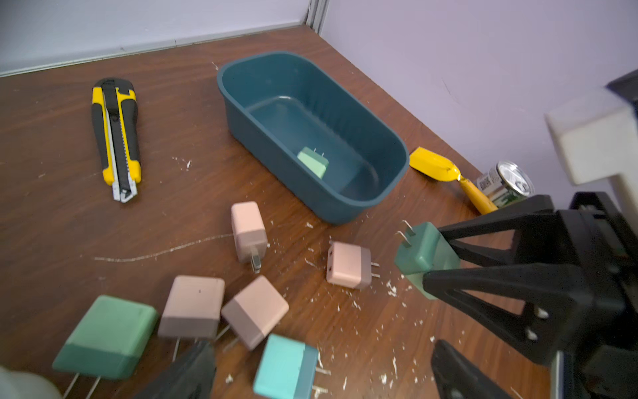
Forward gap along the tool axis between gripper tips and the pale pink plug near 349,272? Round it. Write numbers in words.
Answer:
thirteen centimetres
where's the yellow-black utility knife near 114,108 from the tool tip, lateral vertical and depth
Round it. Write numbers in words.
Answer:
left by twenty-three centimetres; up by eight centimetres; forward by twenty-one centimetres
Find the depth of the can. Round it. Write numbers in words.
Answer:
thirty-eight centimetres
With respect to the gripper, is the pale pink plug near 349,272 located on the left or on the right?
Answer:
right
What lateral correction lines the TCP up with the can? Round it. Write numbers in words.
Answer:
right by thirty-one centimetres
